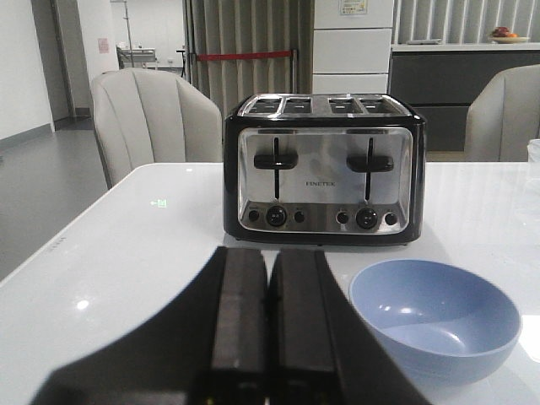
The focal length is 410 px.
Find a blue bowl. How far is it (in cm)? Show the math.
Location: (445, 324)
Edge pixels: (394, 260), (488, 374)
Apparent size = √((488 − 394)² + (374 − 260)²) = 148 px
True size ≈ 13.1 cm
Depth = focal length × true size / apparent size = 410 × 13.1 / 148 = 36.3 cm
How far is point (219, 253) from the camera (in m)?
0.109
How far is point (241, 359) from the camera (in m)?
0.074
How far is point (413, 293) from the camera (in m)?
0.406
